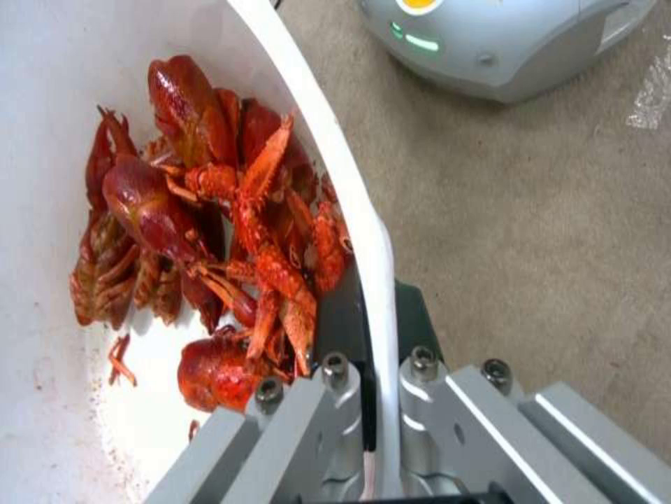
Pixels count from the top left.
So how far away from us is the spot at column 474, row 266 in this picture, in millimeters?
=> The camera is 709 millimeters from the spot at column 474, row 266.
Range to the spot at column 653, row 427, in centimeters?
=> 57.9 centimeters from the camera.
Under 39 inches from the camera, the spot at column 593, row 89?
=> yep
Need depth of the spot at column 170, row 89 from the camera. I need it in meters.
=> The depth is 0.143 meters.
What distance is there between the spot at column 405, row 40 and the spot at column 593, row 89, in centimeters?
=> It's about 35.7 centimeters.
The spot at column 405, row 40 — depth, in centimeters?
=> It's 59.1 centimeters away.
